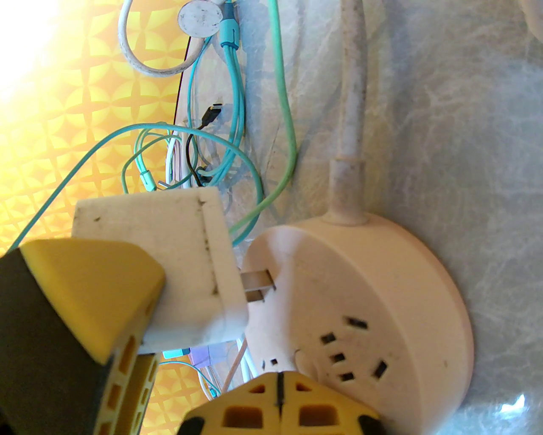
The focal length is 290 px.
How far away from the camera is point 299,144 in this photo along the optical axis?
122 mm

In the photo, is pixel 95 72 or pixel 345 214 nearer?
pixel 345 214

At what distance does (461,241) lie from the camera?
0.06 metres

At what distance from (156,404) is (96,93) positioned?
2.214 feet

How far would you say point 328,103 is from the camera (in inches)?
3.89

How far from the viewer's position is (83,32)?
0.20m

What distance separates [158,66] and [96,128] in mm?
136

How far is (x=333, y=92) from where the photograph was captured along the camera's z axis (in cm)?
9.6

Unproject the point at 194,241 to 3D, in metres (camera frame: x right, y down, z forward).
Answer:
(-0.025, 0.002, 0.085)

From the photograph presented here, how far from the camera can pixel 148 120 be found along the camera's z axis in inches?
14.74

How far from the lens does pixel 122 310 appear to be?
0.172ft

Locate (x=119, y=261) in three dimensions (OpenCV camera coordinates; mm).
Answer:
(-39, 7, 64)

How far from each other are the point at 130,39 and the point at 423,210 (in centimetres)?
36.4

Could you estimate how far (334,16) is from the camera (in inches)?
3.26

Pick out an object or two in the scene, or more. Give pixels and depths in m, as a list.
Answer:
- white charger plug (169, 263): 0.079 m
- round socket (382, 297): 0.057 m
- bench (445, 127): 0.061 m

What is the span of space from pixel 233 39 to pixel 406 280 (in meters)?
0.17

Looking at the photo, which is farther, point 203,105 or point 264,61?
point 203,105

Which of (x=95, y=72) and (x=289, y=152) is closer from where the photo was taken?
(x=289, y=152)
